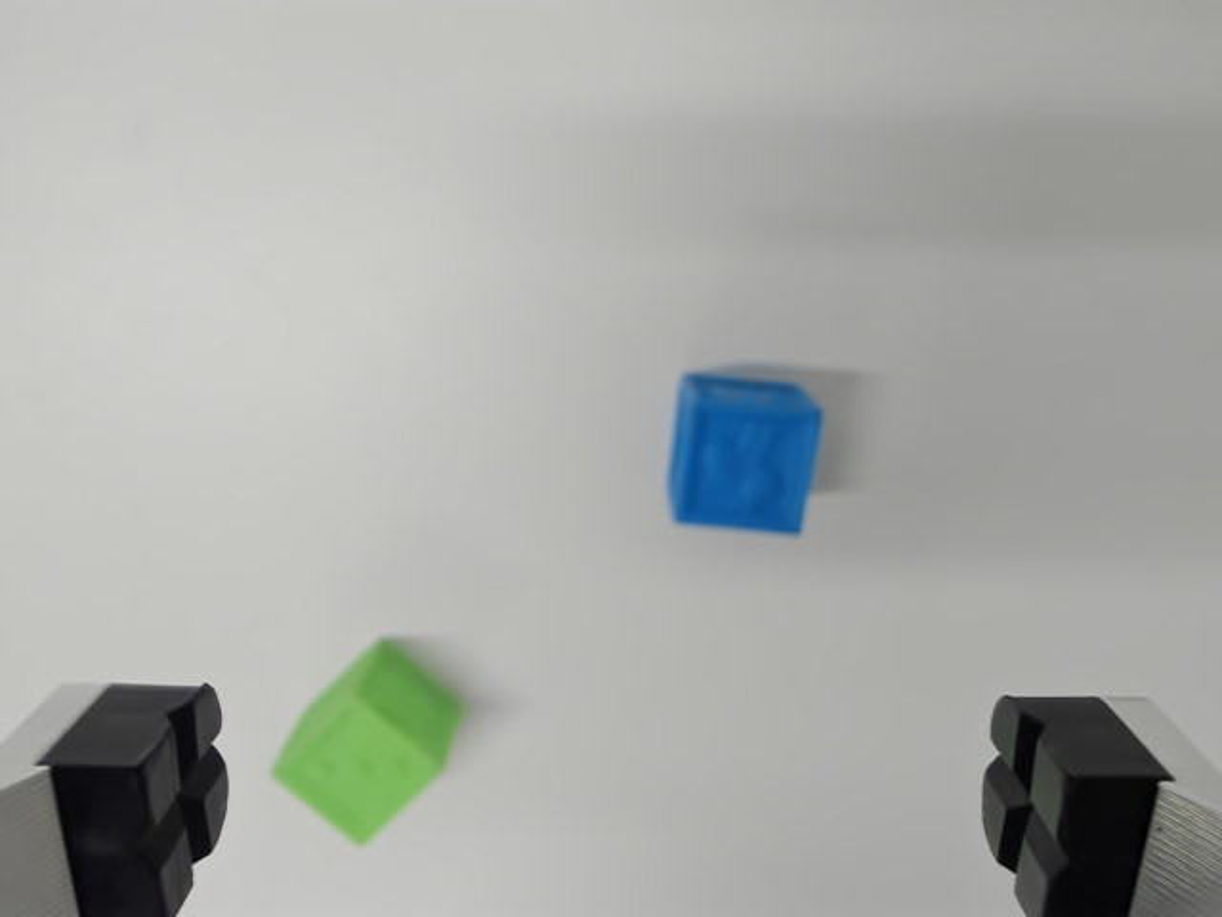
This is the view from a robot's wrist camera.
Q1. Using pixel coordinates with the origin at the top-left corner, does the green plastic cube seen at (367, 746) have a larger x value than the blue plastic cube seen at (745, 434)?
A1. no

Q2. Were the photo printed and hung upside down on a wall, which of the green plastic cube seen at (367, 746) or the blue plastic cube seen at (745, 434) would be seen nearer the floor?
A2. the blue plastic cube

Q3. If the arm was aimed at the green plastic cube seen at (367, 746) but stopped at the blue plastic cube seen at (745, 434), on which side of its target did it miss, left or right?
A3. right

